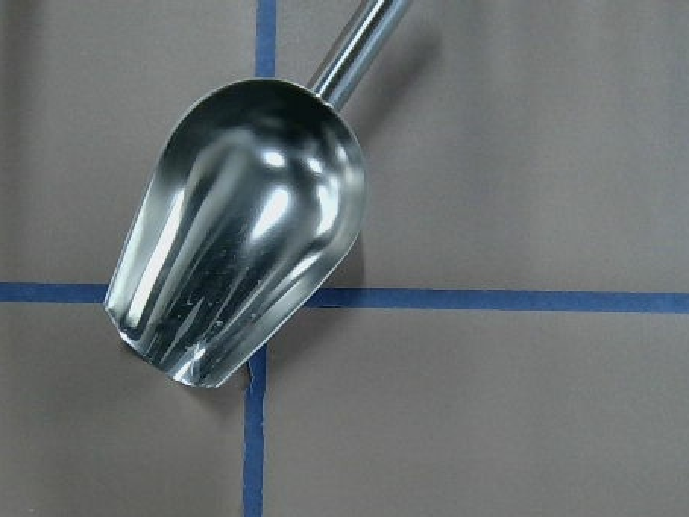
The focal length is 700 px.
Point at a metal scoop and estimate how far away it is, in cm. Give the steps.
Position in the image: (251, 211)
Endpoints: (170, 138), (361, 219)
Size in pixels = √((361 - 170)² + (219 - 138)²) = 207 px
Physical size ≈ 9.6 cm
Distance from the camera = focal length × physical size / size in pixels = 700 × 9.6 / 207 = 32.5 cm
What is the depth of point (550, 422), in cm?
34.8
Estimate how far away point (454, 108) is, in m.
0.354
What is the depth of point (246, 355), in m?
0.340
